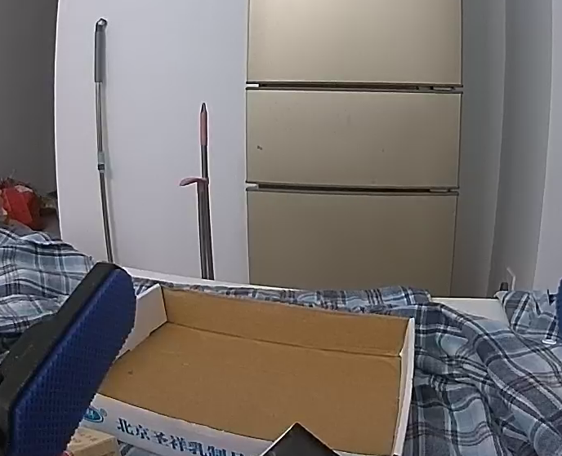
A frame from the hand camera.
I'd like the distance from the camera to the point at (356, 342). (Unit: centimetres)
43.5 centimetres
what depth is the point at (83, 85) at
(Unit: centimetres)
180.0 centimetres
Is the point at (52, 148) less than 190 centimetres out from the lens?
no
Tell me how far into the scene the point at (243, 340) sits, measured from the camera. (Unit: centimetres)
46.0 centimetres
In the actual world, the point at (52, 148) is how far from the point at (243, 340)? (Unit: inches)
144.0 inches
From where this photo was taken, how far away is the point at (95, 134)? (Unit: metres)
1.836 metres
